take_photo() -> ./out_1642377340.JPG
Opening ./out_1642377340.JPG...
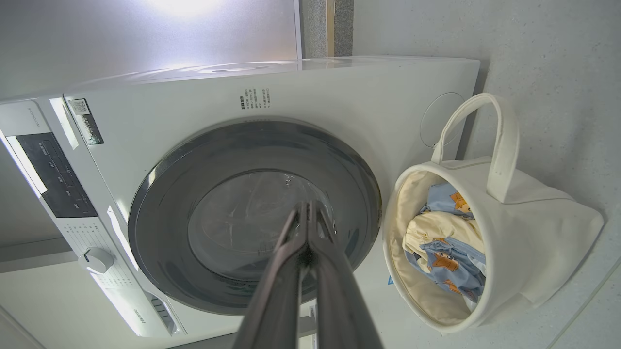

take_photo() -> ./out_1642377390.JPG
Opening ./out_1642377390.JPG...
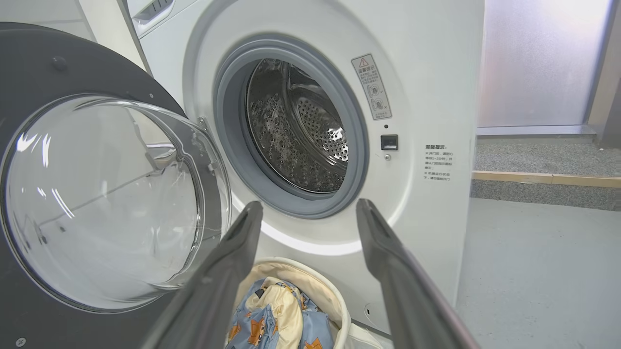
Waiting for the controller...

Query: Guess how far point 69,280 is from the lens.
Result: 26 cm
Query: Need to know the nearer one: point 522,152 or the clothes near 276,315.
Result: the clothes near 276,315
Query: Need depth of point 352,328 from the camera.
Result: 41 cm
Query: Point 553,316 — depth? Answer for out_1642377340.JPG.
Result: 35 cm
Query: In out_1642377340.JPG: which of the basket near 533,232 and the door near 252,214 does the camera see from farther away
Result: the door
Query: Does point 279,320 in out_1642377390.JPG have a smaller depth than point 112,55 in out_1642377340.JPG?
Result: yes
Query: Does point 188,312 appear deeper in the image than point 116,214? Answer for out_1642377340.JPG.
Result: yes
